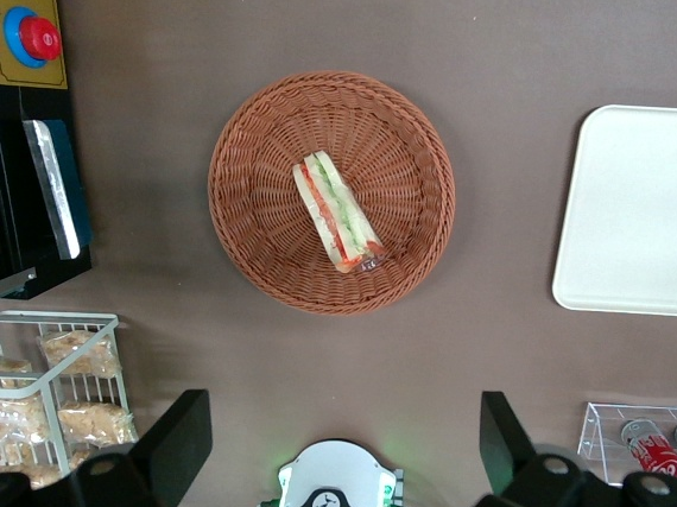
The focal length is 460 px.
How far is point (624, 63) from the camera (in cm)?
52.8
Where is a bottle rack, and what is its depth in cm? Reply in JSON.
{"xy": [672, 442], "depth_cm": 68.3}
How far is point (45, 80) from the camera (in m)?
0.52
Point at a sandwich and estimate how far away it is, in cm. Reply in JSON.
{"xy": [336, 213], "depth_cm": 51.0}
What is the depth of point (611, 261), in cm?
60.4
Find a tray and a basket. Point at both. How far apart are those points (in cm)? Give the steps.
Tray: at (659, 215), depth ≈ 58.1 cm
Basket: at (250, 139), depth ≈ 55.0 cm
Offset in the image plane ≈ 51.8 cm
Depth offset = 58.1 − 55.0 = 3.1 cm
Straight-line distance = √(offset in the image plane² + depth offset²) = √(51.8² + 3.1²) = 51.9 cm
